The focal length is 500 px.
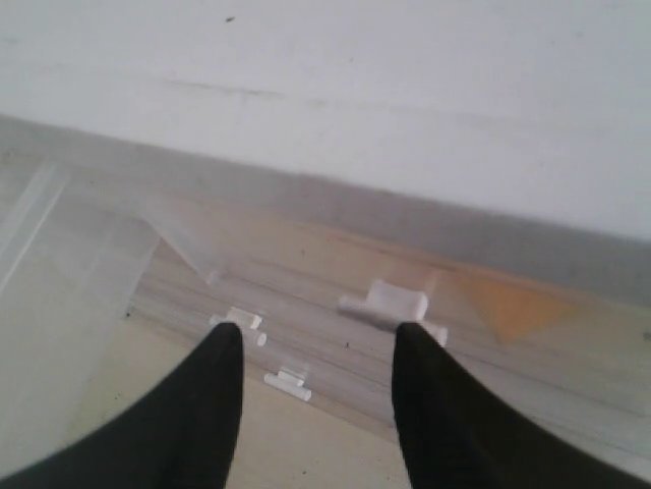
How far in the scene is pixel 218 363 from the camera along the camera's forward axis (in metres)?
0.093

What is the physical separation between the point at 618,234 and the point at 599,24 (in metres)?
0.048

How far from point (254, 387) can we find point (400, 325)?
23.9 centimetres

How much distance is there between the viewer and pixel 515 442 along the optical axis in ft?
0.234

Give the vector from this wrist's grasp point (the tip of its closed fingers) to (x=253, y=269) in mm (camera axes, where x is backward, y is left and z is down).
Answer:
(-63, 25, -15)

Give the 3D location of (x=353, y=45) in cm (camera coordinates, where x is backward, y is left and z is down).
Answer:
(-11.4, -0.7, -4.0)

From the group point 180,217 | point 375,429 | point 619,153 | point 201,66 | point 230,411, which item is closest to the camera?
point 619,153

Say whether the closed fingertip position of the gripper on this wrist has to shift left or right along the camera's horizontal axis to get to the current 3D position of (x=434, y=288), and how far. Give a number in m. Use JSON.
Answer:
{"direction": "right", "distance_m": 0.030}

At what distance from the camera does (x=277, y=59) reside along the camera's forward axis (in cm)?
11.9

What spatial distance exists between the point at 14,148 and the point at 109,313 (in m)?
0.268

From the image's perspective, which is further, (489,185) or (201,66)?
(201,66)

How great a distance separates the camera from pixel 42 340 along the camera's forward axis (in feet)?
1.311

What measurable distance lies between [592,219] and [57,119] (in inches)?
4.91

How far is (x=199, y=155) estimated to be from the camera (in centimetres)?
10.5

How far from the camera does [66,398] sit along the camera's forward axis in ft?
1.193

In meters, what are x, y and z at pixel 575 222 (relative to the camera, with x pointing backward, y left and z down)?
(-0.071, -0.036, 0.000)

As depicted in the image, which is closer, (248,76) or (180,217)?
(248,76)

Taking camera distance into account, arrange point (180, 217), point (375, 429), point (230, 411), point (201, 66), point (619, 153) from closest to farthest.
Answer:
point (619, 153)
point (230, 411)
point (201, 66)
point (180, 217)
point (375, 429)

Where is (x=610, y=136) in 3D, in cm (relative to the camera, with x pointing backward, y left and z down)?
(-7.8, -4.4, -1.4)

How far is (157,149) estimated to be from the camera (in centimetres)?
11.2

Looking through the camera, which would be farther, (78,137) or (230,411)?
(78,137)

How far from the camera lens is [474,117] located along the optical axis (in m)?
0.089

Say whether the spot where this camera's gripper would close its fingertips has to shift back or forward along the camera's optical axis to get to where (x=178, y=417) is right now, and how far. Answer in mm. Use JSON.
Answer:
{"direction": "back", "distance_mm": 44}

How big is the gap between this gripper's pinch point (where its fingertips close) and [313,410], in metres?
0.211

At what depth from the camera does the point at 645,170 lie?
2.88 inches

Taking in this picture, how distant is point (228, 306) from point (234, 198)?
12.8 centimetres

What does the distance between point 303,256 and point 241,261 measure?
1.45 inches
